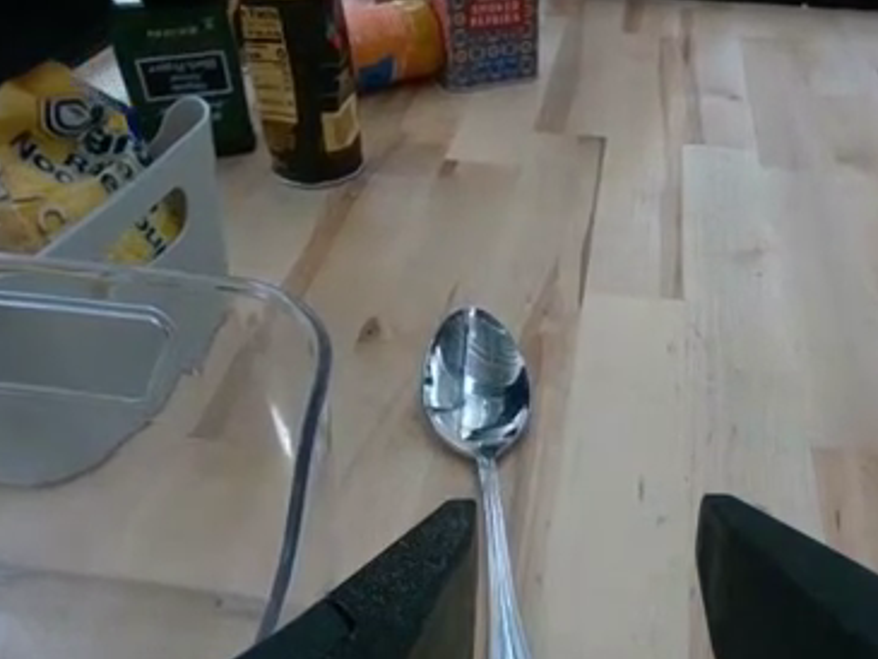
To reach the metal spoon at (479, 398), the hand has to go left.
Only counting the approach direction, the metal spoon at (479, 398) is forward of the fingertip plane by 15.6 cm.
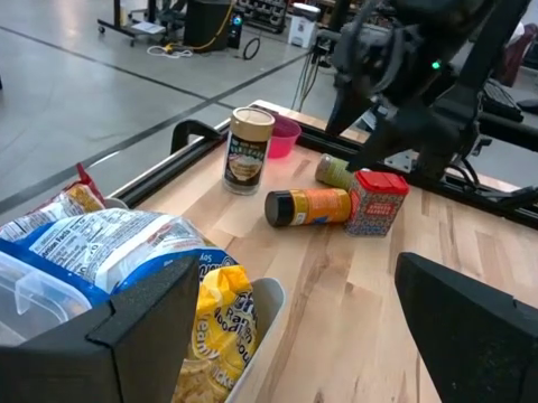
To reach the red box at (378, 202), the hand has to go right.
Only counting the approach direction, the red box is forward of the fingertip plane by 34.9 cm.
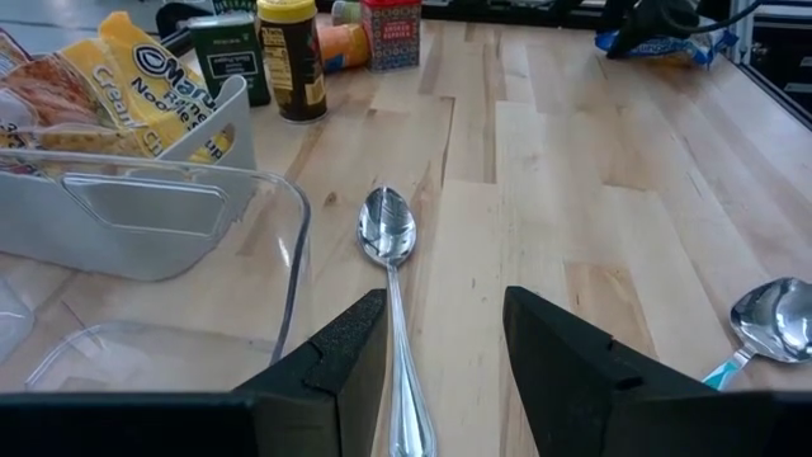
To reach the spoon at (390, 254), the hand has to go left.
Only counting the approach direction, the spoon at (390, 254) is forward of the fingertip plane by 14.6 cm.
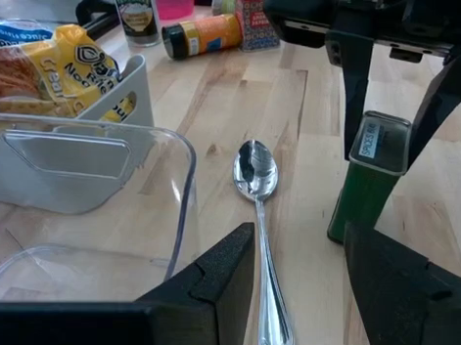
To reach the snack bag at (29, 59), the hand has to go left.
Only counting the approach direction, the snack bag at (29, 59) is forward of the fingertip plane by 13.2 cm.
